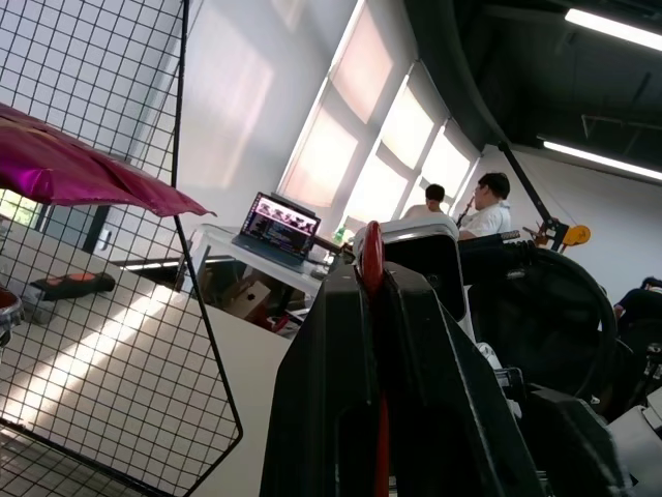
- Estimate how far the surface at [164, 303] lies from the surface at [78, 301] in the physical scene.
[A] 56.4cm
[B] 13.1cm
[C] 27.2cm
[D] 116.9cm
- B
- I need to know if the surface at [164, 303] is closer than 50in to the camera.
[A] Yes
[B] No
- A
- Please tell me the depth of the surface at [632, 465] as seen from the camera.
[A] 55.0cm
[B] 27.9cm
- B
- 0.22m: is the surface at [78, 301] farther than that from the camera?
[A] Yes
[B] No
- A
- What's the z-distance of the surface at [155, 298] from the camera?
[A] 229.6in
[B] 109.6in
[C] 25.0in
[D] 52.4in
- C
